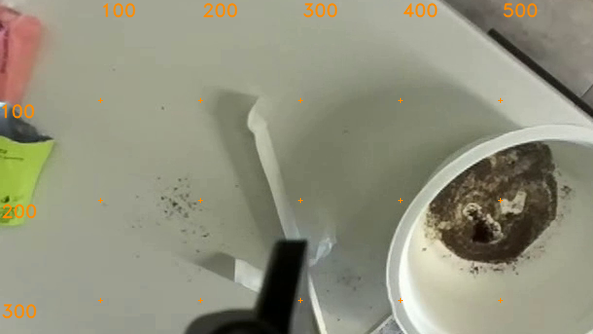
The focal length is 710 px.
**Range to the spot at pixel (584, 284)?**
403 mm

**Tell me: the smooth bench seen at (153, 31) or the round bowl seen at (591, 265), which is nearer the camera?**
The smooth bench

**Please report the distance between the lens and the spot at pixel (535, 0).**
1259 mm

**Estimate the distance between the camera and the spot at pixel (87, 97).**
355 mm

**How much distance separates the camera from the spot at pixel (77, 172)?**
373 mm

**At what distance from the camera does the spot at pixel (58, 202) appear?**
379 mm

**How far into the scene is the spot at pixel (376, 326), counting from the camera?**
439 mm

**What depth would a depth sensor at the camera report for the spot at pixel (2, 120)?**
339 mm

